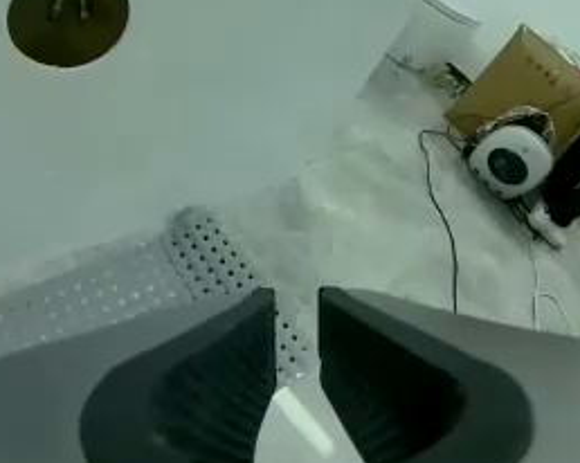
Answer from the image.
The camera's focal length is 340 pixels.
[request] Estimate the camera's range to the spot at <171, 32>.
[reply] Around 29.7 centimetres
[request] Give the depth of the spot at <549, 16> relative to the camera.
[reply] Around 159.7 centimetres
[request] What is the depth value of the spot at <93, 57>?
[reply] Around 27.1 centimetres
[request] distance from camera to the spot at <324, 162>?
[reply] Around 101.7 centimetres
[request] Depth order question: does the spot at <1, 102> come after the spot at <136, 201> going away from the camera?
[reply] Nope
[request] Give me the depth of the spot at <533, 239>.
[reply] Around 139.1 centimetres
